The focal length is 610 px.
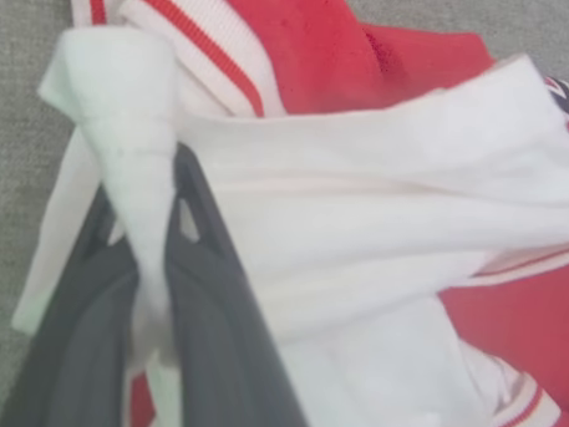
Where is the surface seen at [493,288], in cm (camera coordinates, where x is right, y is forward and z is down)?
(6.4, 20.7, 2.2)

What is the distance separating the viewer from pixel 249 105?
14.2 centimetres

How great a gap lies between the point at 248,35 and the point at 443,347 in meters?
0.10

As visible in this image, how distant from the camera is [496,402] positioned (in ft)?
0.65

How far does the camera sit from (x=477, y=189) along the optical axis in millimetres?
151

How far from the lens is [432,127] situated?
141 mm

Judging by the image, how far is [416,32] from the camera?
7.58 inches

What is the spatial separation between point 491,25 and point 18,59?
167 mm

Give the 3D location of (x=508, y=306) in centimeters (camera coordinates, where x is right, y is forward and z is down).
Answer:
(7.0, 21.5, 2.8)

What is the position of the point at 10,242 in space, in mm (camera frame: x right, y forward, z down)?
(-62, 133, 7)

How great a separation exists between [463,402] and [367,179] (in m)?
0.08

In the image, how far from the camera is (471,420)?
0.623 ft

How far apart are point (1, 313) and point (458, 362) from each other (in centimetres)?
12.1

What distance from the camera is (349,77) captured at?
0.17 meters

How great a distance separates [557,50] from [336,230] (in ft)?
0.52

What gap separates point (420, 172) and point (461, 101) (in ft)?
0.06

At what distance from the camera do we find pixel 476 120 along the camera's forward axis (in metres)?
0.14

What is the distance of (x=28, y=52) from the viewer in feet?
0.45
